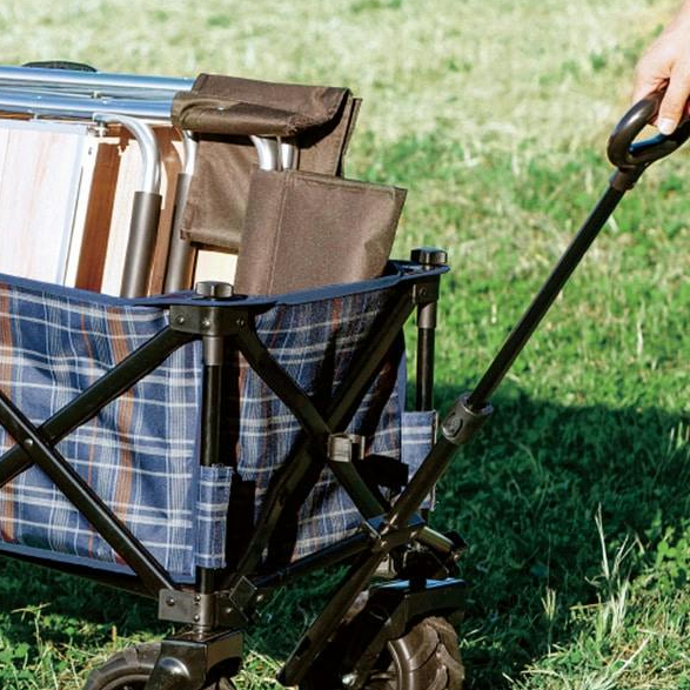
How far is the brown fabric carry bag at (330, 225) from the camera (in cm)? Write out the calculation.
Endpoints: (241, 233), (395, 233)
Physical size ≈ 28.8 cm
Apparent size = 395 - 241 = 154 px
Focal length ≈ 3670 px
Depth = focal length · physical size / apparent size = 3670 · 28.8 / 154 = 686.3 cm
